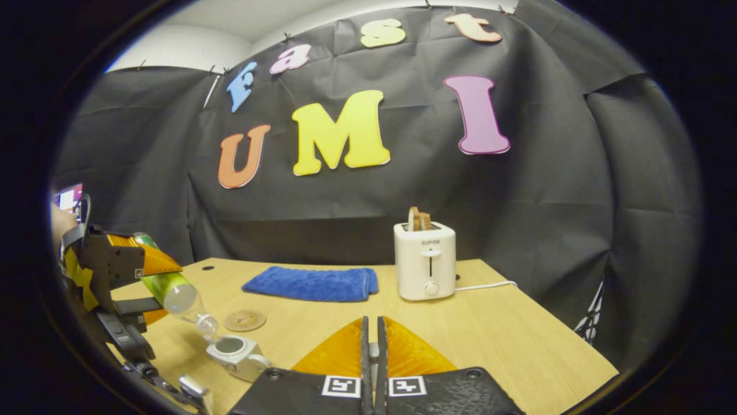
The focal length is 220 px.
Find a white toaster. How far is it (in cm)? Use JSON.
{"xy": [423, 247], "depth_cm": 41.5}
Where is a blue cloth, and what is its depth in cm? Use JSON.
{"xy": [344, 286], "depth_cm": 51.0}
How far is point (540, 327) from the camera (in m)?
0.24
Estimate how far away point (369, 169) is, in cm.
65.9
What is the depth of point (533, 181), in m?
0.50
